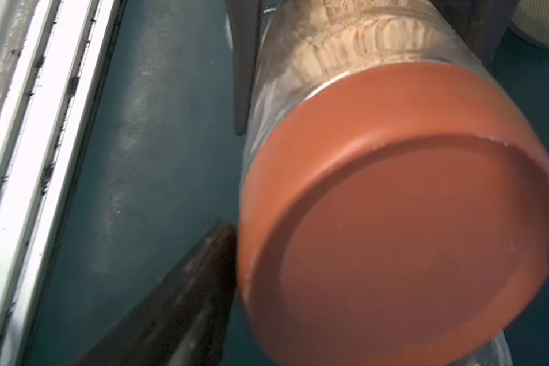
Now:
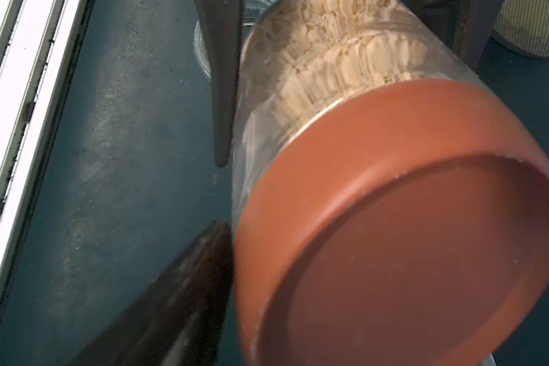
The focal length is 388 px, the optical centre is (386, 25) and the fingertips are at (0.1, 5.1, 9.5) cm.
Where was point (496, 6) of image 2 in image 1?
out of view
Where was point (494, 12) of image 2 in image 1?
[511, 4]
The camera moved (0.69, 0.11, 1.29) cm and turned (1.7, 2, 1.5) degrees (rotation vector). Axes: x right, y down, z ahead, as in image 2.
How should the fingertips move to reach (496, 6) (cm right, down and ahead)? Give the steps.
In image 1: out of view, so can't triangulate
Depth ~ 16.0 cm
Right of the camera = (x - centre x) * depth / focal length = (496 - 386) * 16.0 / 388 = 4.5 cm
Down from the camera = (y - centre y) * depth / focal length = (6 - 25) * 16.0 / 388 = -0.8 cm
From the fingertips = (right, down, depth) - fingertips = (4.5, -0.8, 16.0) - (0.1, 5.1, 9.5) = (4.4, -5.9, 6.5) cm
Would closing now pinch that exact spot? no
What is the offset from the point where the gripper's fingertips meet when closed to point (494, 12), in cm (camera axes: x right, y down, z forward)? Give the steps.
In image 1: (511, 4)
Lens distortion: small
With the camera's turn undone = (511, 4) rotated by (-1.7, -2, -1.5) degrees = (496, 13)
Shift in x = 496 - 494 = 2 px, too small to triangulate
Depth ~ 16.0 cm
Right of the camera = (x - centre x) * depth / focal length = (494 - 386) * 16.0 / 388 = 4.5 cm
Down from the camera = (y - centre y) * depth / focal length = (12 - 25) * 16.0 / 388 = -0.5 cm
From the fingertips = (right, down, depth) - fingertips = (4.5, -0.5, 16.0) - (0.1, 5.1, 9.5) = (4.4, -5.6, 6.5) cm
Would closing now pinch that exact spot? no
